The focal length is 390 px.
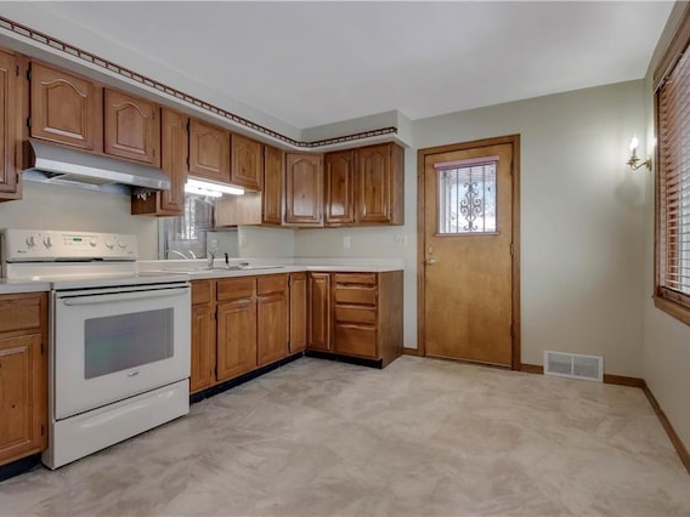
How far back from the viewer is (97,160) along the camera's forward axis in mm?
2311

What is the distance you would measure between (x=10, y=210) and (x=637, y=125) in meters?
4.35

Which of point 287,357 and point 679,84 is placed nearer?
point 679,84

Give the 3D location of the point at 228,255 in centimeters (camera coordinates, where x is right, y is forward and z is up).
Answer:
(-114, 379, 3)

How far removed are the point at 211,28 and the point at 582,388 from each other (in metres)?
3.60

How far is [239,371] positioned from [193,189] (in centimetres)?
162

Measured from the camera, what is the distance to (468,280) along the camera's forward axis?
3681mm

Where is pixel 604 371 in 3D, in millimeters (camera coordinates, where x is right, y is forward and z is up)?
(2068, 3163, -907)

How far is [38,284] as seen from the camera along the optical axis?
1807mm

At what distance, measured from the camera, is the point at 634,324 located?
3.07 m

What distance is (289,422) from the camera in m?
2.36

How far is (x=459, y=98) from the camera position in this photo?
3.44 m

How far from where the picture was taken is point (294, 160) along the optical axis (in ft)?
13.3

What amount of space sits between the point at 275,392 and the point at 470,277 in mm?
2045

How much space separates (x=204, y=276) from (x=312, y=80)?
5.68 feet

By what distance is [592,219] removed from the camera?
3.20 metres

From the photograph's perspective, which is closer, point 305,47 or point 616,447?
point 616,447

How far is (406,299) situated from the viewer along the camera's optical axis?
3.97 meters

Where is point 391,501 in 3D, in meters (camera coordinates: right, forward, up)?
(0.19, 1.63, -1.02)

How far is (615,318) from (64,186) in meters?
4.11

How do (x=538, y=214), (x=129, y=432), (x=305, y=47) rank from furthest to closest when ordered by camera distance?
1. (x=538, y=214)
2. (x=305, y=47)
3. (x=129, y=432)

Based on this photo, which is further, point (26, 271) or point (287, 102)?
point (287, 102)

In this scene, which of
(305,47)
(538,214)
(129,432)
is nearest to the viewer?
(129,432)
